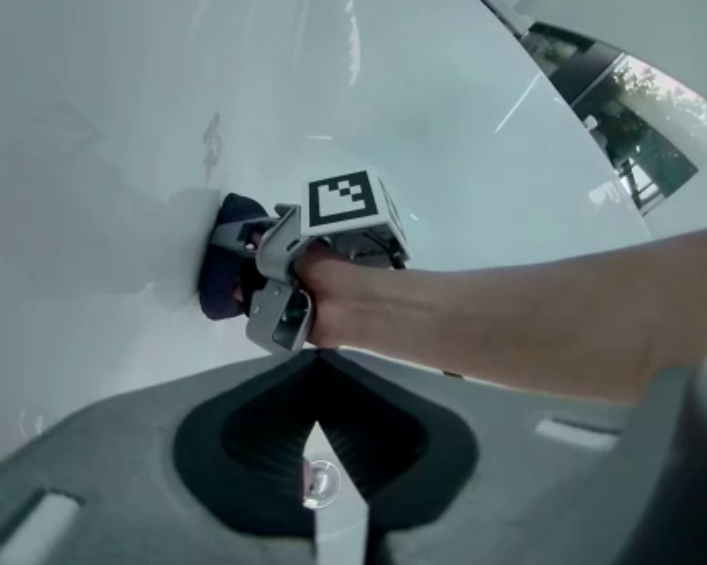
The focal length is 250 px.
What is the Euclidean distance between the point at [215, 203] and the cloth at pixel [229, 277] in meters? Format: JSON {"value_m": 0.083}
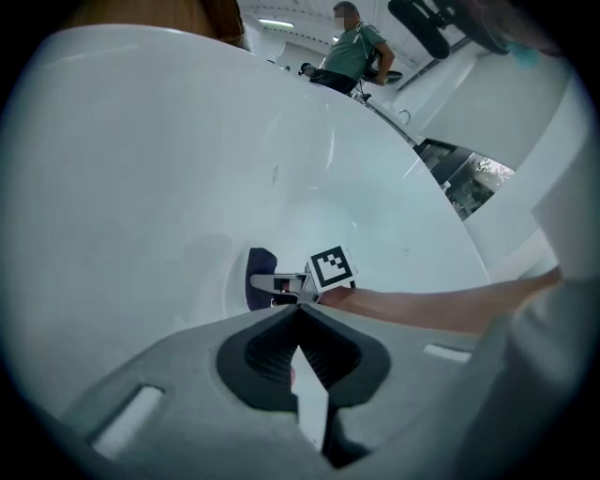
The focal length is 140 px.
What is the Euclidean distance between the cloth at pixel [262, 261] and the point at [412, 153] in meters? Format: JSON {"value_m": 0.993}
